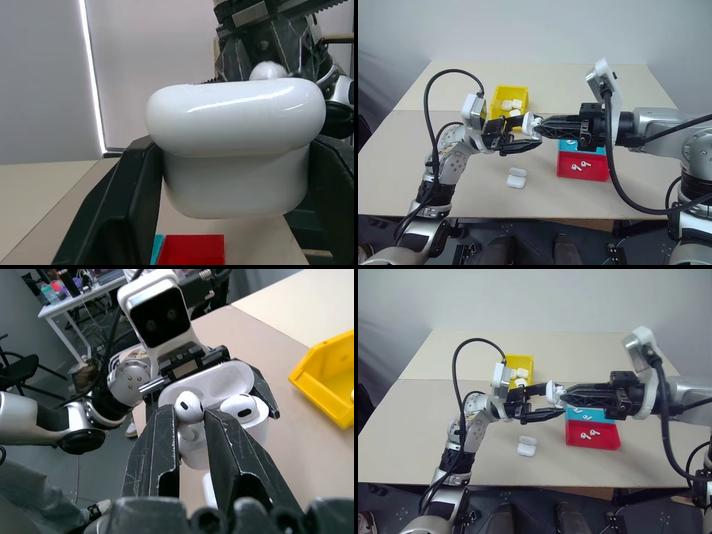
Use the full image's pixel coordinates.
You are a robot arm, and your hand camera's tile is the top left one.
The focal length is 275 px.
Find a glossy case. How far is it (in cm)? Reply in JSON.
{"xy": [235, 143], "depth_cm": 7.8}
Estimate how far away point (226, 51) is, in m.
0.157
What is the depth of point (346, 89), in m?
0.309
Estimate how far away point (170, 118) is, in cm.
7.6
